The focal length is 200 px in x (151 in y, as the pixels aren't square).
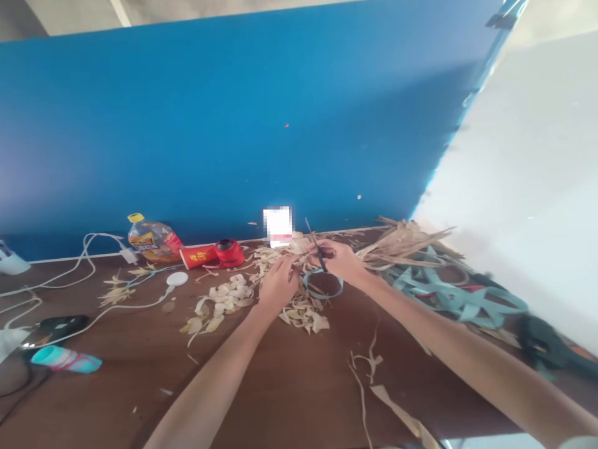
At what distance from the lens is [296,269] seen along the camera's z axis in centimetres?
41.7

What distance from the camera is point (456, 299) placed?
418 mm

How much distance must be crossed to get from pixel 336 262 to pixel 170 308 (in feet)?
1.261

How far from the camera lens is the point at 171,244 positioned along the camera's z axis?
1.608ft

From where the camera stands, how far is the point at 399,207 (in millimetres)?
615

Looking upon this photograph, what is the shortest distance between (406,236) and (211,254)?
1.628 feet

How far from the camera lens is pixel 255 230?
58.5 centimetres

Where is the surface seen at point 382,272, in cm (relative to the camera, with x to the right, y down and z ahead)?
(18.6, 14.8, 48.1)

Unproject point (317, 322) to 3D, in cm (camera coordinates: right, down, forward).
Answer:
(3.2, 24.2, 37.3)

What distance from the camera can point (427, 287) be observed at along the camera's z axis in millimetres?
438

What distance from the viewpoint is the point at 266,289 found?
0.372m

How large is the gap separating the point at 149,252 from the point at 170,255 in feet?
0.178

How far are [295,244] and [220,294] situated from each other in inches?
9.90

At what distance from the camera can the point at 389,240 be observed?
474 mm

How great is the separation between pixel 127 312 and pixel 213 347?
224 millimetres

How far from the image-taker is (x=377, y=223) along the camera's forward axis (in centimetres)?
64.5

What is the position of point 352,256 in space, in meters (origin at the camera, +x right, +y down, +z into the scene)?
(0.096, 0.078, 0.380)

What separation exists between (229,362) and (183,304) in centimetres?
20.2
